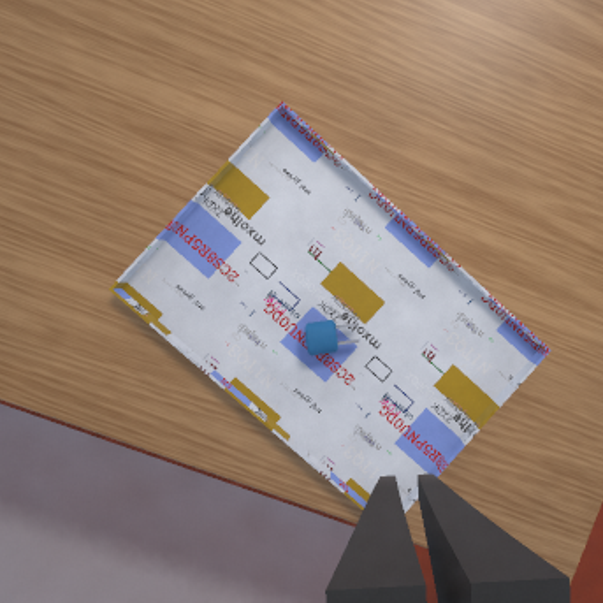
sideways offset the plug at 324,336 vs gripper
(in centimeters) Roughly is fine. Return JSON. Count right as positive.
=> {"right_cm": -4}
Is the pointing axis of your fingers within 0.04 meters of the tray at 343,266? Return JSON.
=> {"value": false}
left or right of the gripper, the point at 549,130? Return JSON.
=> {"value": "right"}
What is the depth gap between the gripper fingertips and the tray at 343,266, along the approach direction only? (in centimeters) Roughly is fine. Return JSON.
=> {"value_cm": 26}
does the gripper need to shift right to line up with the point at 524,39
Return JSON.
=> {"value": true}
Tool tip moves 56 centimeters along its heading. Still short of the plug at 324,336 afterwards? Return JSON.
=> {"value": false}
